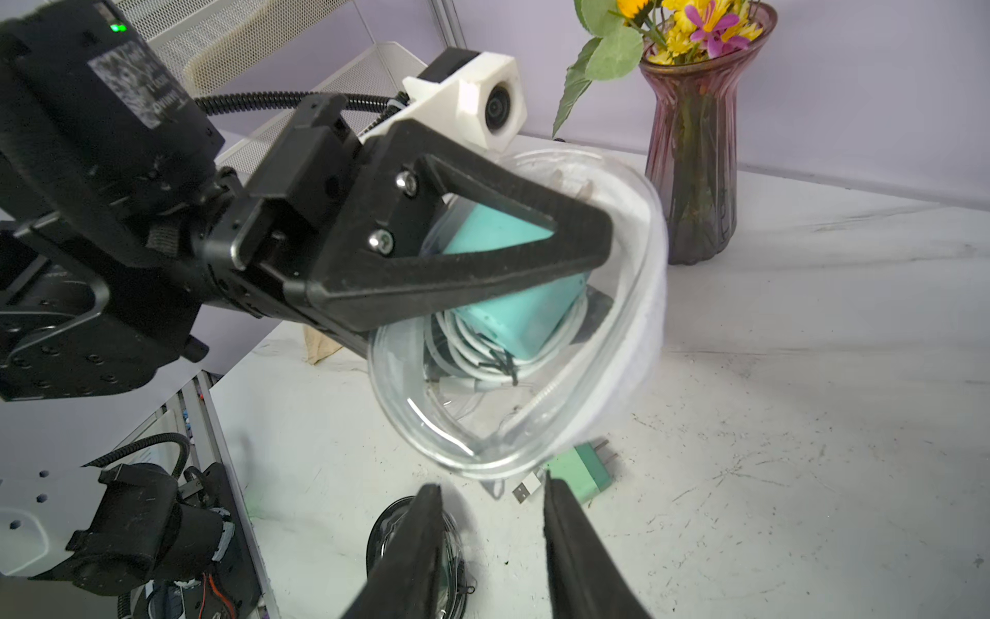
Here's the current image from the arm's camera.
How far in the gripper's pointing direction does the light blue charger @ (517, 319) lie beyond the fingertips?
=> 2.7 cm in the pointing direction.
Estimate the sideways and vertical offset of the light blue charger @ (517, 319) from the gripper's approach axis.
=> Move 0.8 cm right and 3.8 cm up.
